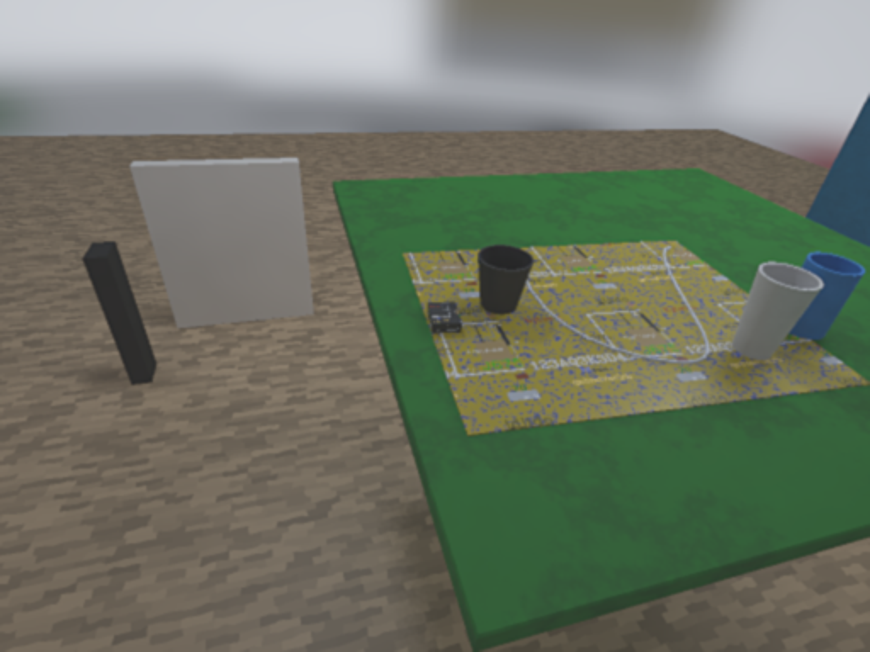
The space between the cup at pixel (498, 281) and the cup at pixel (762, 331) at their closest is 27.9 centimetres.
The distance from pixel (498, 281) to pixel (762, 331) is 34.3 centimetres.
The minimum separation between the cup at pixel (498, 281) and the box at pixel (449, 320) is 4.0 centimetres.
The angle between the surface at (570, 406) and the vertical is 90°.
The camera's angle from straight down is 55°.
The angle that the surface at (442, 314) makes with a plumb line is 88°.
